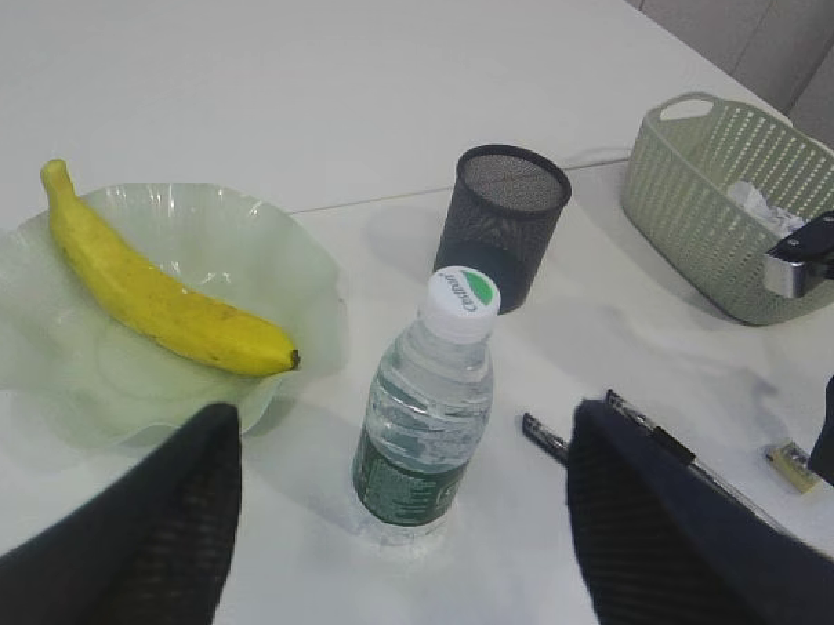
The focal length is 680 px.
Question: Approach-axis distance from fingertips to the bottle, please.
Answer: 0.158 metres

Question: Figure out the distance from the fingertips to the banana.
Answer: 0.328 metres

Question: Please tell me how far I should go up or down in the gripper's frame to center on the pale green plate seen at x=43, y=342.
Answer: 0.119 metres down

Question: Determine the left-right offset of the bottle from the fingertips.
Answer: 0.013 metres right

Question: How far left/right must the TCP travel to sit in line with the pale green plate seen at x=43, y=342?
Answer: 0.219 metres left

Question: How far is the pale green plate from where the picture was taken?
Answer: 0.420 metres

